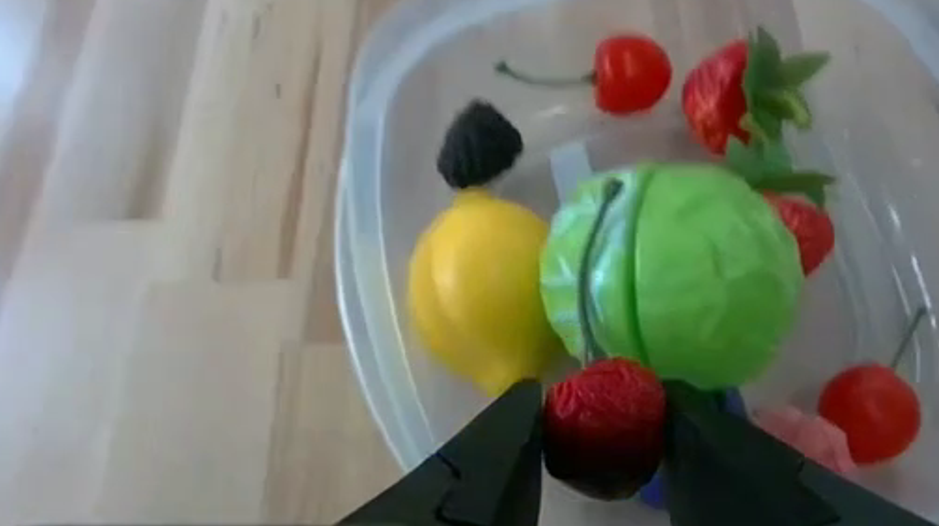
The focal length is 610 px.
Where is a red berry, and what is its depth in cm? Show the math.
Position in the image: (603, 422)
Opposite edges: (605, 360), (605, 498)
Apparent size = 498 - 360 = 138 px
Actual size: about 2.2 cm
Depth = focal length * actual size / apparent size = 610 * 2.2 / 138 = 9.7 cm
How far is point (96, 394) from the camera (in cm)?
18.0
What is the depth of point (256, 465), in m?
0.174
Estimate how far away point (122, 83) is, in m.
0.212
